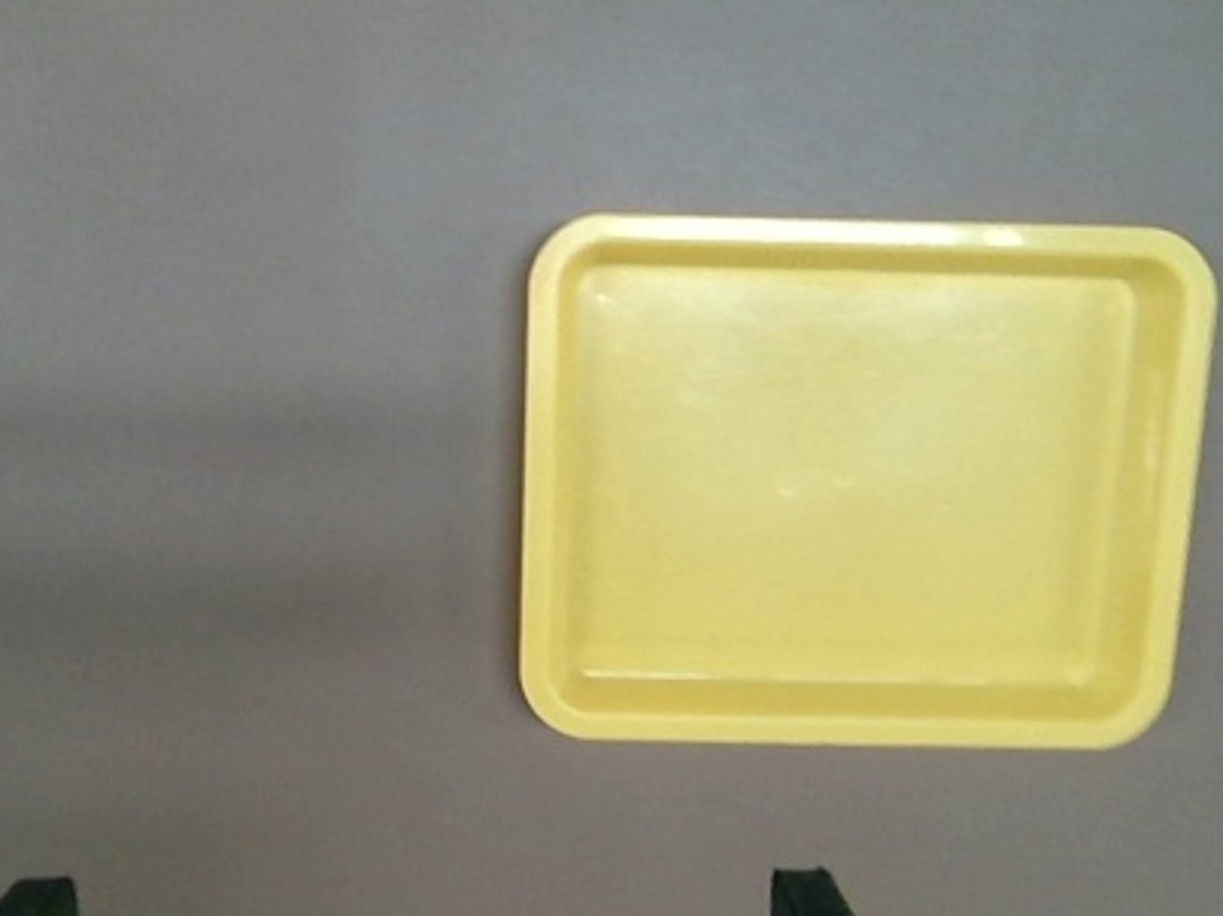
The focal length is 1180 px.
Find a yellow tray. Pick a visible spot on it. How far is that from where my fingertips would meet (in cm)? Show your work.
Where the fingertips would meet: at (427, 893), depth ~ 16.4 cm
Yellow tray: at (866, 477), depth ~ 60.7 cm
Forward = object depth - fingertip depth = 60.7 - 16.4 = 44.3 cm
Right of the fingertips ~ 19.7 cm
Down from the fingertips ~ -5.4 cm
Distance = sqrt(forward**2 + right**2 + down**2) = sqrt(44.3**2 + 19.7**2 + (-5.4)**2) = 48.8 cm
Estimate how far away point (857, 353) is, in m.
0.596
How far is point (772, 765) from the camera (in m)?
0.633
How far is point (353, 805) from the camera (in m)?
0.638
